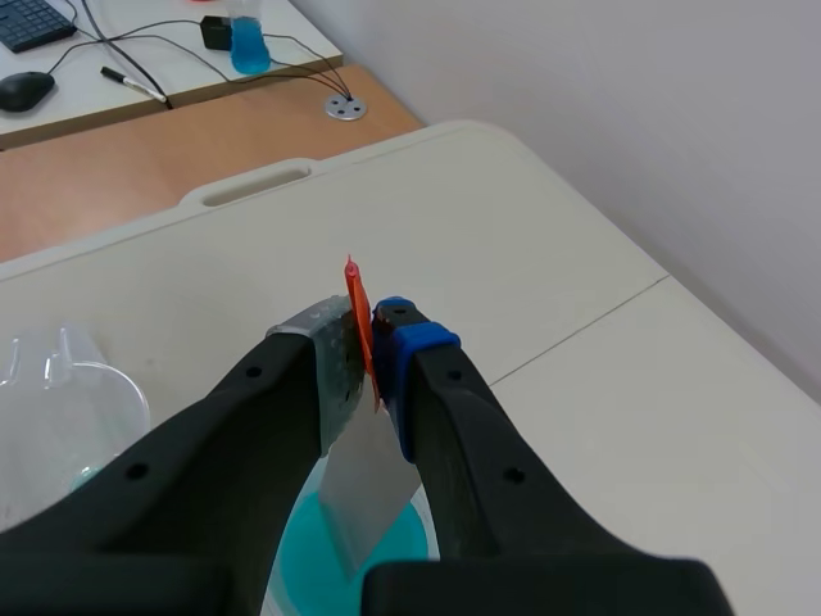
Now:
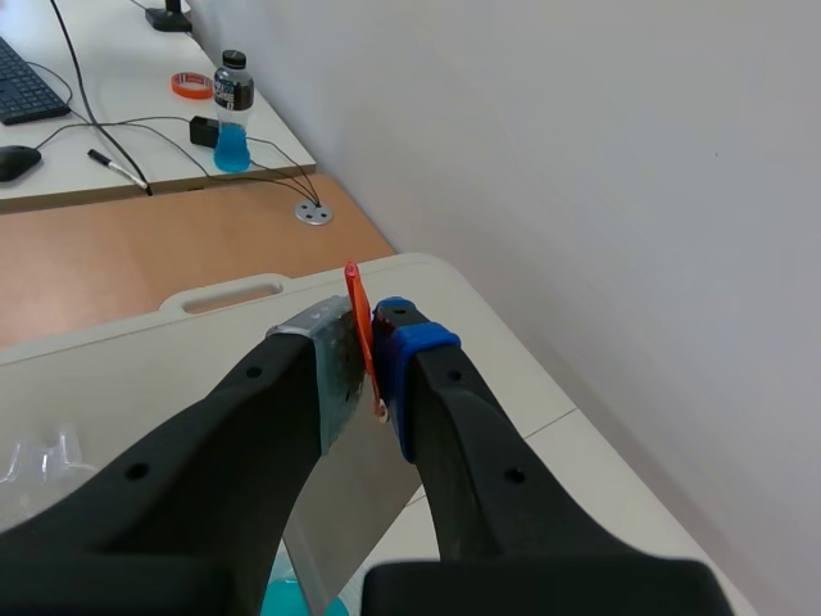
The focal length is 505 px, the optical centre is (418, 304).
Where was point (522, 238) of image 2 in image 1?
[585, 91]
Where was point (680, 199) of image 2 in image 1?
out of view
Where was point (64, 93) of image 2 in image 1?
[68, 11]
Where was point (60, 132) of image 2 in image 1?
[70, 53]
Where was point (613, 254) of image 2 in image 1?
[705, 87]
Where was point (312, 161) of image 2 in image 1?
[338, 52]
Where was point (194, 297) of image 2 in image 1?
[214, 190]
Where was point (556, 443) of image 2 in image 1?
[645, 316]
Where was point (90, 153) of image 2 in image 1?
[103, 71]
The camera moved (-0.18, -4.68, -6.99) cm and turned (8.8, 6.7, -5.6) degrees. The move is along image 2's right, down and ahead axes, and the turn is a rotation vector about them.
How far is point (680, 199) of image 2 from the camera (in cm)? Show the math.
Match in image 1: out of view, so can't triangulate
Depth by eye ≈ 52.9 cm
